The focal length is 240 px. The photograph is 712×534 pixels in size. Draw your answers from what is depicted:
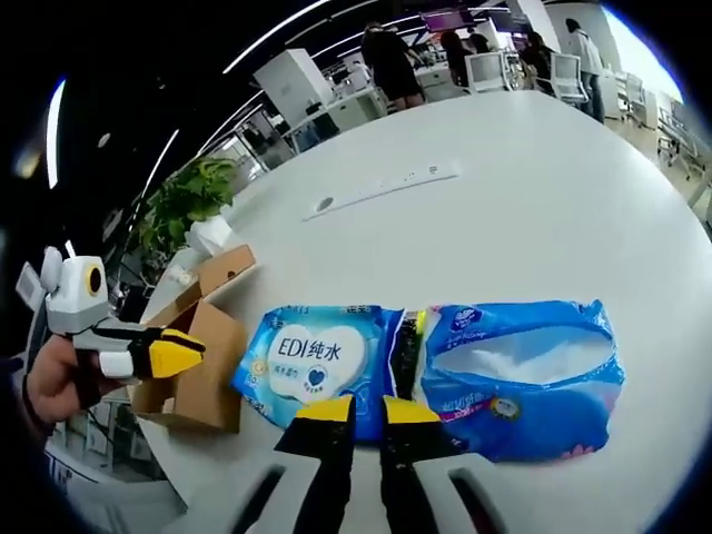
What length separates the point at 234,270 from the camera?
12.51 inches

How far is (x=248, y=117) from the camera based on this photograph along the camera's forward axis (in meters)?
4.050

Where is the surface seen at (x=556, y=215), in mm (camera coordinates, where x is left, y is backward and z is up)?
(-213, -190, 79)

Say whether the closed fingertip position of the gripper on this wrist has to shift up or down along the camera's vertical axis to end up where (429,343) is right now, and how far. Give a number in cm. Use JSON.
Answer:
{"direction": "up", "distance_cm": 2.2}

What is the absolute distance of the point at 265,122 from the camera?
4.206 m

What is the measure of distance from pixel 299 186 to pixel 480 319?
1.995ft

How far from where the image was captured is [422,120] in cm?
53.5

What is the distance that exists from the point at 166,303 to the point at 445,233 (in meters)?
1.037

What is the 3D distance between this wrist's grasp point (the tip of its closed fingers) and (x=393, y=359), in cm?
2.6

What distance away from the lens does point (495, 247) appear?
0.685 feet

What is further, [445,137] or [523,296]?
[445,137]

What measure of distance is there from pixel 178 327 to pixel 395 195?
409 millimetres

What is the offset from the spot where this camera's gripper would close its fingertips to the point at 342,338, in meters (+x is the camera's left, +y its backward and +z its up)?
(0.031, -0.063, 0.012)

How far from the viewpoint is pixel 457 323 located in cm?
12.4

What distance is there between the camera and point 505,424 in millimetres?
91

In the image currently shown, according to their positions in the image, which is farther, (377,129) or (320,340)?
(377,129)

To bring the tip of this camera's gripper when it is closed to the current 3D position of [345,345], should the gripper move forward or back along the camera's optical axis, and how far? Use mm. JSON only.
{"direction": "forward", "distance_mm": 57}

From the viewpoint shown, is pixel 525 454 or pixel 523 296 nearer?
pixel 525 454

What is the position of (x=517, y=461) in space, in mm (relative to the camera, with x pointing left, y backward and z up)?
(-103, -100, -118)

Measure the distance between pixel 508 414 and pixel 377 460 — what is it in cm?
11.0

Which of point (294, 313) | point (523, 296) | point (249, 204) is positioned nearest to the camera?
point (523, 296)

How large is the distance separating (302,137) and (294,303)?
14.018ft

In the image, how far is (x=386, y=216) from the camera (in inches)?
12.57

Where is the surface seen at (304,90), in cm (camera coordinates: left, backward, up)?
(133.0, -362.2, 421.2)

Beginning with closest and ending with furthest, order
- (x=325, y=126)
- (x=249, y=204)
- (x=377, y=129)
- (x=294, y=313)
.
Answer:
(x=294, y=313) < (x=377, y=129) < (x=249, y=204) < (x=325, y=126)

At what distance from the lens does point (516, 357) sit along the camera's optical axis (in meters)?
0.095

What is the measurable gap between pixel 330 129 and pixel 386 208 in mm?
4648
